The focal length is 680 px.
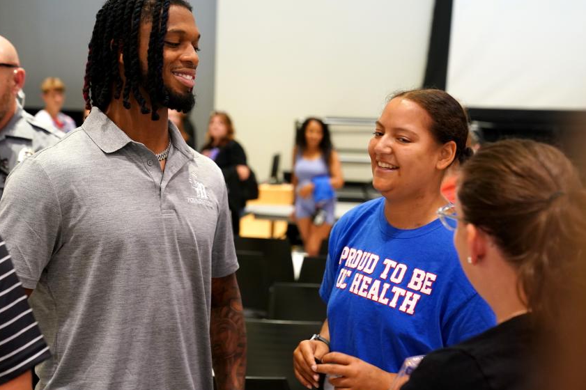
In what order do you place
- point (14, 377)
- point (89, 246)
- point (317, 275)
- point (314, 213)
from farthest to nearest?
point (314, 213)
point (317, 275)
point (89, 246)
point (14, 377)

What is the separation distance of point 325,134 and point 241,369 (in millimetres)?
5062

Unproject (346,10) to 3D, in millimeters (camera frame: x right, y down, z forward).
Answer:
(794, -2740, 10048)

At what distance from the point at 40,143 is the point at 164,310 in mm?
1614

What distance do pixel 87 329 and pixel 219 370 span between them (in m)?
0.44

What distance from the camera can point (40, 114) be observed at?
726cm

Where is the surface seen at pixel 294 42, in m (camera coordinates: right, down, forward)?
(0.02, -2.30, 10.17)

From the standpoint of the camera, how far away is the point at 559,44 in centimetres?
895

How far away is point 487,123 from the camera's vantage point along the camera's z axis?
9507 mm

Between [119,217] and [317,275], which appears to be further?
[317,275]

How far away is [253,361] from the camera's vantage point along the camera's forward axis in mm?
2892

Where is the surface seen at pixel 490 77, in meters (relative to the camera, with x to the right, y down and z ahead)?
(2.76, -1.65, 9.54)

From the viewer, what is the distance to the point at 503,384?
89 centimetres

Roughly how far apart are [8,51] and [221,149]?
138 inches

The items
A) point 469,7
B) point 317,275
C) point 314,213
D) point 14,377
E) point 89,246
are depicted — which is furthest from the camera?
point 469,7

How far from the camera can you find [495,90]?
9.54 metres

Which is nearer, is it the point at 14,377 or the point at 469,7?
the point at 14,377

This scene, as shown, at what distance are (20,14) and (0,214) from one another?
9.57 meters

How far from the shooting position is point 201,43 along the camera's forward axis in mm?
9821

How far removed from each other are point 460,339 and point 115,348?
767 millimetres

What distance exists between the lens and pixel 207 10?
1019cm

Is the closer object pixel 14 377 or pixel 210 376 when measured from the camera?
pixel 14 377

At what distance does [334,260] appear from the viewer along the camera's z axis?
1850 mm
